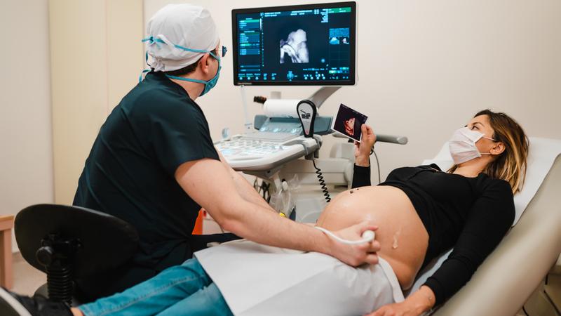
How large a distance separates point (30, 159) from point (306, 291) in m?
2.50

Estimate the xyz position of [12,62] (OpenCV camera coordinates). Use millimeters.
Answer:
(-1572, -557, 2922)

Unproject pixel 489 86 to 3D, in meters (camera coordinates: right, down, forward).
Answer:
(1.06, -0.36, 2.54)

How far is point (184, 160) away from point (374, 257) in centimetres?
53

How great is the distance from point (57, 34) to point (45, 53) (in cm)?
15

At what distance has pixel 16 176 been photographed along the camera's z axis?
299 cm

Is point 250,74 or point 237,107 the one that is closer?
point 250,74

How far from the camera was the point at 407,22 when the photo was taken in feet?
8.69

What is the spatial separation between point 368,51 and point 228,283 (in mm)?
1903

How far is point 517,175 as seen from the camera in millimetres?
1742

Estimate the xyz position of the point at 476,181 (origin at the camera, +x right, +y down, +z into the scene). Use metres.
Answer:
(0.63, 0.08, 1.61)

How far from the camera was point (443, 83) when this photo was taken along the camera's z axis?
262cm

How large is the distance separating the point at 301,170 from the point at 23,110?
1783 mm

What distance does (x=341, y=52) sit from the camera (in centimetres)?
236

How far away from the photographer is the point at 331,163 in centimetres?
238

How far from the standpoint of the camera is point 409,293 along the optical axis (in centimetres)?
152

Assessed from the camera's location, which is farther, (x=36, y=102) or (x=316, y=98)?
(x=36, y=102)

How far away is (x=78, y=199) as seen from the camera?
1.37 meters

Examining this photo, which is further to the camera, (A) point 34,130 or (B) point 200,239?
(A) point 34,130

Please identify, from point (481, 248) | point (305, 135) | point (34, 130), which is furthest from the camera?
point (34, 130)

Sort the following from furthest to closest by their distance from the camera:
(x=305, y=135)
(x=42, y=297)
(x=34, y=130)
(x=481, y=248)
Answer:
1. (x=34, y=130)
2. (x=305, y=135)
3. (x=481, y=248)
4. (x=42, y=297)

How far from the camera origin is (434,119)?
2.66m

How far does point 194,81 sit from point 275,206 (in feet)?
3.51
